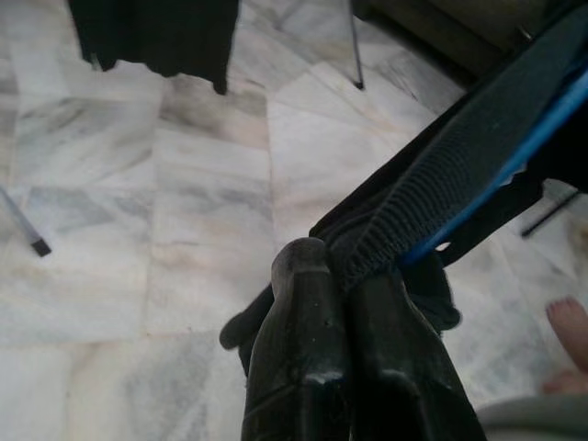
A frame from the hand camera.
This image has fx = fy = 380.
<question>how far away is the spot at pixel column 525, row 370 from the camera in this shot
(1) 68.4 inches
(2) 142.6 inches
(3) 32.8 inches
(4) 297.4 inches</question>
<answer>3</answer>
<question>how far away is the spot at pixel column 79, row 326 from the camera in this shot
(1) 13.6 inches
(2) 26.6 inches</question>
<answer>2</answer>
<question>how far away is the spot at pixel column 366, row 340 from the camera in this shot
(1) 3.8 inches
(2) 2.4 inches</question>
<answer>2</answer>
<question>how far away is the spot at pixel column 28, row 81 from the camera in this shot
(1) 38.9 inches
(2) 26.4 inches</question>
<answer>1</answer>
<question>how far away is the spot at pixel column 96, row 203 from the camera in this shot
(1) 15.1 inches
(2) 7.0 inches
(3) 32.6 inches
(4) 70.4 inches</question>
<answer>3</answer>
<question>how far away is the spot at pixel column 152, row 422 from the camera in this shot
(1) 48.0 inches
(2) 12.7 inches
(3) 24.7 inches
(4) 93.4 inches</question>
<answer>3</answer>
